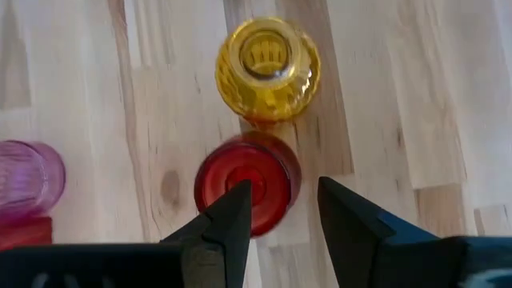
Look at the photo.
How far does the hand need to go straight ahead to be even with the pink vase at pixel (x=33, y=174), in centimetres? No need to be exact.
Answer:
8 cm from the fingertips.
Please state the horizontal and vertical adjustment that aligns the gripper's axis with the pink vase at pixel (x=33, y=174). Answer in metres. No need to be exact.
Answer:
Shift 0.18 m to the left and 0.03 m down.
